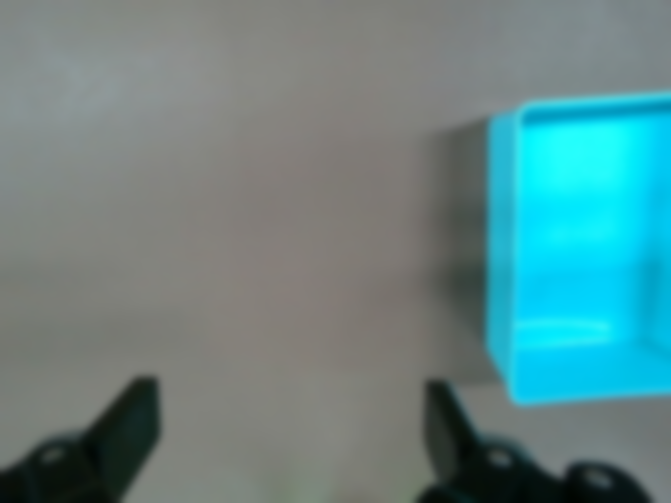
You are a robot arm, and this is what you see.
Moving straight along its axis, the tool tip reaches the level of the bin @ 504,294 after 0.323 meters.
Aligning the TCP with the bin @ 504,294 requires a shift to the right.
